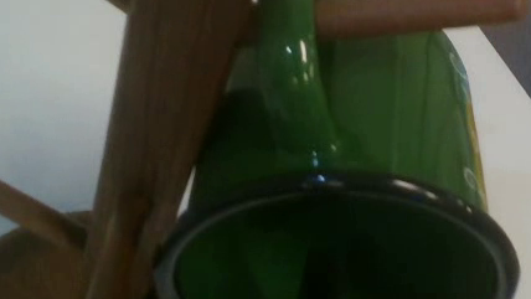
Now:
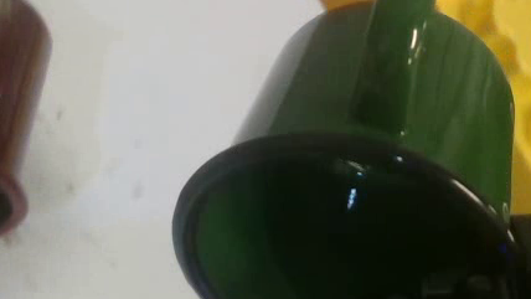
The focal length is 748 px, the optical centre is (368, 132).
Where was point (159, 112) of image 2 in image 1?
out of view
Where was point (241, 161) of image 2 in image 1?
moved
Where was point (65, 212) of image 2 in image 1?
out of view
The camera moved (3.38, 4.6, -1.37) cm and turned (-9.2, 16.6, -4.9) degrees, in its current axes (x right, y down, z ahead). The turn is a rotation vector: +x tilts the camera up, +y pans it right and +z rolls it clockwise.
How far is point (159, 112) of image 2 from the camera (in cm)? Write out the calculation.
In image 1: out of view, so can't triangulate
Depth ≈ 46.0 cm
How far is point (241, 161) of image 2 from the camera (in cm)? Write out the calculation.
In image 1: it moved, so can't triangulate
Depth ≈ 15.4 cm
